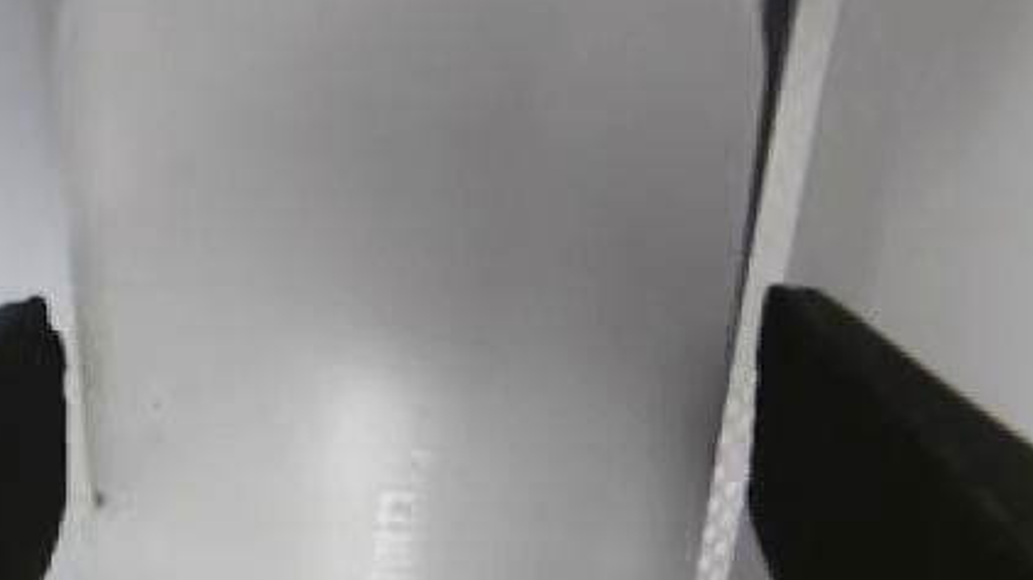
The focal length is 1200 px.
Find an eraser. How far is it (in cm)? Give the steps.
Pixel: (412, 148)
Endpoints: (77, 312), (730, 312)
Size in the image = 730 - 77 = 653 px
Physical size ≈ 6.5 cm
Distance from the camera = focal length · physical size / size in the image = 1200 · 6.5 / 653 = 11.9 cm
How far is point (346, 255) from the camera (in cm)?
11.5
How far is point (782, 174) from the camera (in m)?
0.15
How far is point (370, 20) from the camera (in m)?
0.11
